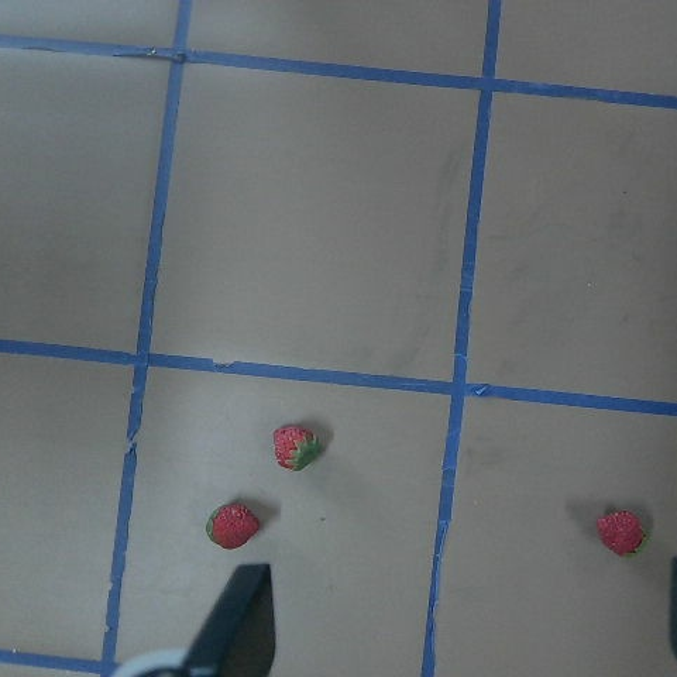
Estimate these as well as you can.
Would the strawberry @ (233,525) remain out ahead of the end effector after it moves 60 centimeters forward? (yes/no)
No.
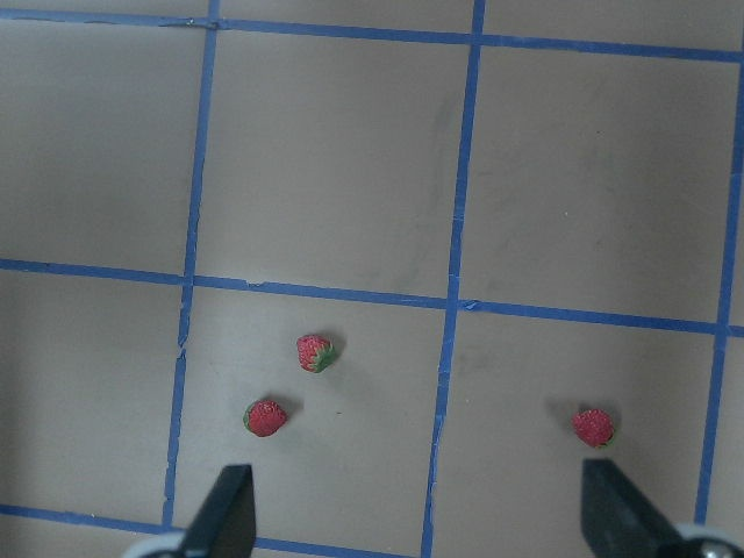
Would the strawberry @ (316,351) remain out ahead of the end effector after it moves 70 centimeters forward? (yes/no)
No.
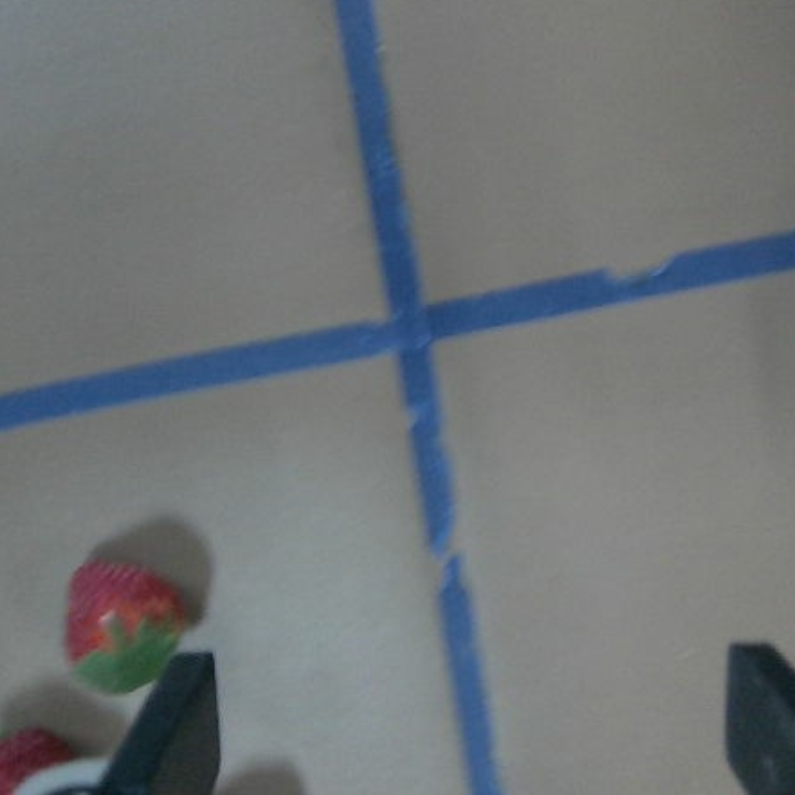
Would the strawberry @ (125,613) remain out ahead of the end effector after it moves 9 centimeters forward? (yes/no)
No.
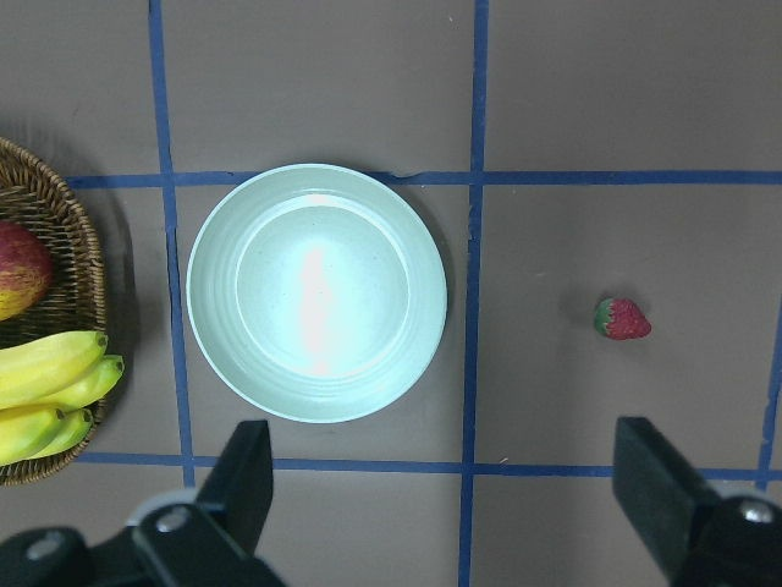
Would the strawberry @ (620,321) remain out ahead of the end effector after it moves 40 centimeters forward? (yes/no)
No.
